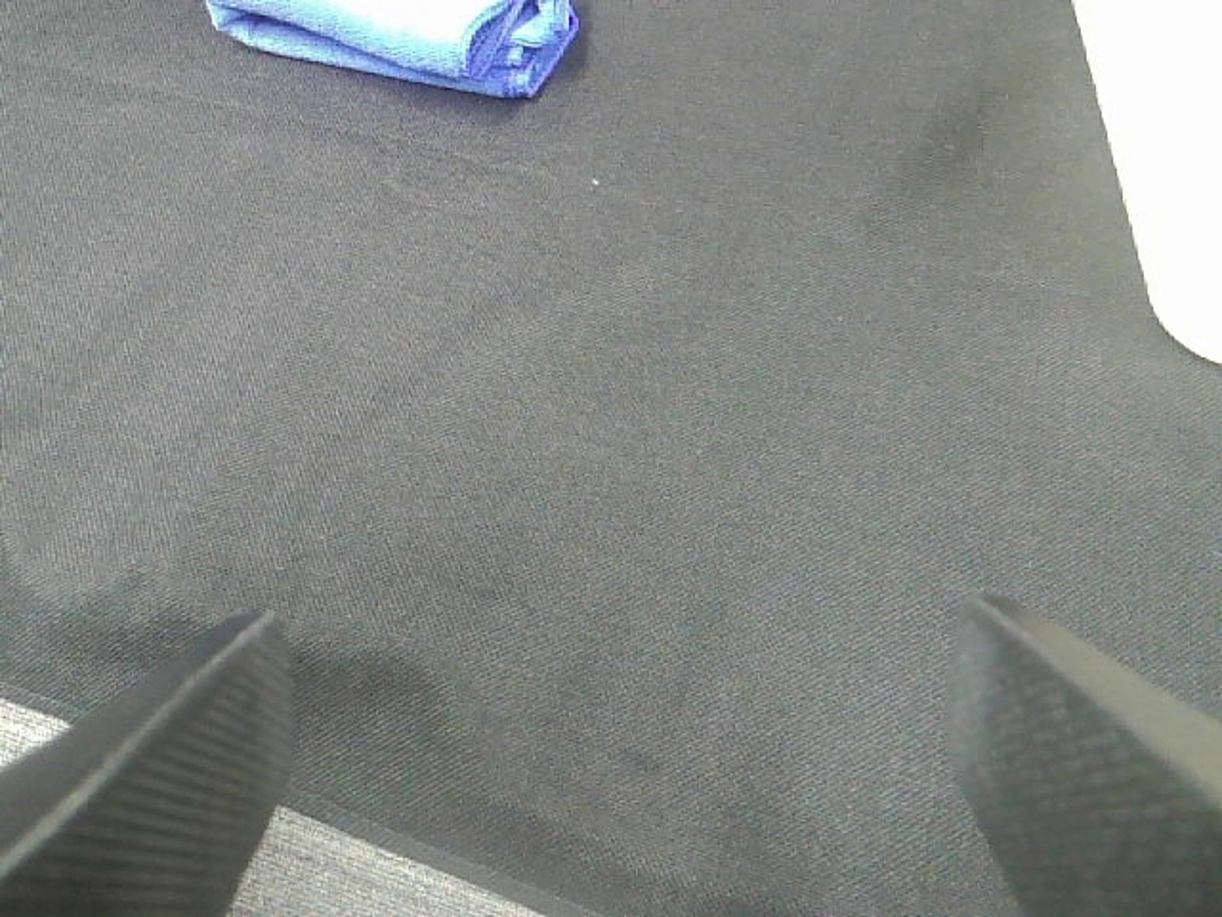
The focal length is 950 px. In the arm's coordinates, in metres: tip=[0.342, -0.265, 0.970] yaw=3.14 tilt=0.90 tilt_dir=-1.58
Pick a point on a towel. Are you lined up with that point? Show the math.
Towel: at (398, 31)
Where the gripper would land if it went straight down: (584, 871)
Offset right in the picture: about -0.092 m
Offset up in the picture: about 0.361 m
Picture right, in the arm's axes = (cos(yaw), sin(yaw)) = (cos(3.14), sin(3.14)) = (-1.000, 0.002)
Picture up, in the arm's axes = (-sin(yaw), cos(yaw)) = (-0.002, -1.000)
Move = offset right * picture right + offset up * picture up = -0.092 * (-1.000, 0.002) + 0.361 * (-0.002, -1.000) = (0.091, -0.361) m
Goal = tip + move = (0.342, -0.265) + (0.091, -0.361) = (0.433, -0.626) m
Length of the move = sqrt(0.091^2 + (-0.361)^2) = 0.372 m
Lined up (within 0.02 m)? 0.372 >= 0.02, so no
